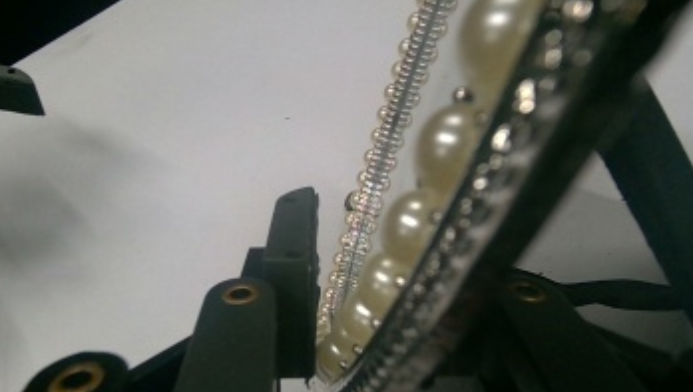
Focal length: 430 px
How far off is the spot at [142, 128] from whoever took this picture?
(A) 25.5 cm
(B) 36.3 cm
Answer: A
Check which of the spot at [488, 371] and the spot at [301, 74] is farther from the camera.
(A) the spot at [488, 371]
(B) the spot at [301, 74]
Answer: B
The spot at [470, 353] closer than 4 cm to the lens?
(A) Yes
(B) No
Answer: B
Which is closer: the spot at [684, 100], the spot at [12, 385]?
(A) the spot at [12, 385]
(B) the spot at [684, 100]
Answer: A
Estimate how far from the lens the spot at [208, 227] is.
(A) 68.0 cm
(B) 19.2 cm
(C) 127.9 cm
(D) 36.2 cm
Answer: B
